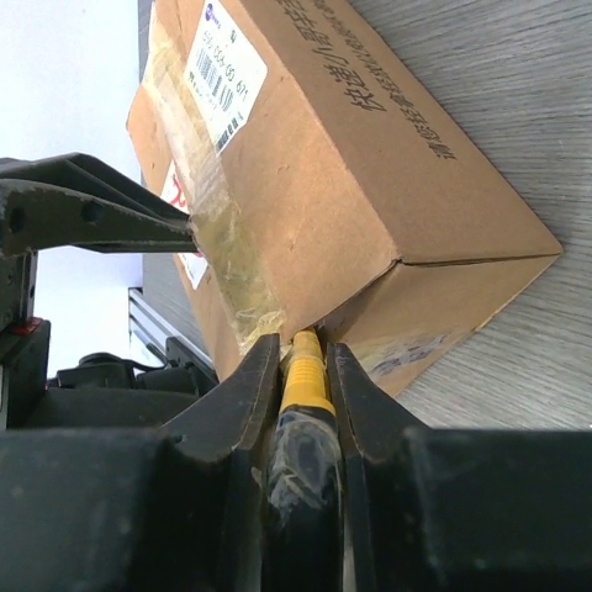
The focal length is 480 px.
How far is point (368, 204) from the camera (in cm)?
14.2
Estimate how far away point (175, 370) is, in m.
0.52
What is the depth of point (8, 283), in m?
0.18
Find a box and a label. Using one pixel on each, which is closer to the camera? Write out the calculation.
Box: at (350, 215), depth ≈ 14.7 cm
Label: at (225, 73), depth ≈ 20.9 cm
Comparison: 14.7 < 20.9
Closer to the camera: box
